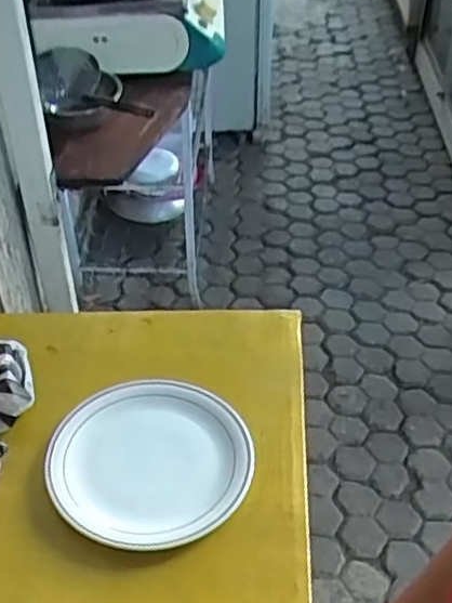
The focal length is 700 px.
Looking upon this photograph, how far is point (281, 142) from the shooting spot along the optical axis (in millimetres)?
2834

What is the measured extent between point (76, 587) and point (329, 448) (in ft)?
3.752

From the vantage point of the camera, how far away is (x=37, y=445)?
77.5 cm

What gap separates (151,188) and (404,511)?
101.2 cm

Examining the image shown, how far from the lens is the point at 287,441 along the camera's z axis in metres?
0.787

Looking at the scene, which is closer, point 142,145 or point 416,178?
point 142,145

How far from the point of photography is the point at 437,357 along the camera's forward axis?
197.5 centimetres

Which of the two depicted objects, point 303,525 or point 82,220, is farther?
point 82,220

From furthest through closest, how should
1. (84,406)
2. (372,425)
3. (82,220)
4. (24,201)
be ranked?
(82,220) > (372,425) > (24,201) > (84,406)

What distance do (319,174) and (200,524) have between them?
7.051ft

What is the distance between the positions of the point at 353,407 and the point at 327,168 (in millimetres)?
1181

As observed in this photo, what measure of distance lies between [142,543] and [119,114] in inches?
36.17

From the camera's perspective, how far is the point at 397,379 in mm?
1889

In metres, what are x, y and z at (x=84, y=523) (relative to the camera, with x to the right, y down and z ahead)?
(-0.142, 0.224, 0.680)

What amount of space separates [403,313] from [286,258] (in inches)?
16.25

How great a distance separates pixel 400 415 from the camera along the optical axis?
1801 mm

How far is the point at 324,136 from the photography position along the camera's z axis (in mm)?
2888

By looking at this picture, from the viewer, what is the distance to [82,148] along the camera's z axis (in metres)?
1.374

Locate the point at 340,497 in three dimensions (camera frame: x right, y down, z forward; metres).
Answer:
(0.264, 0.454, 1.616)

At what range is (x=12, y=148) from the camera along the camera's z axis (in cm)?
122.0

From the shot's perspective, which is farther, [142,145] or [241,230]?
[241,230]

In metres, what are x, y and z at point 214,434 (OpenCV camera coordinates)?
(-0.012, 0.148, 0.770)

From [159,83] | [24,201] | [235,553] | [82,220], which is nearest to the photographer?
[235,553]
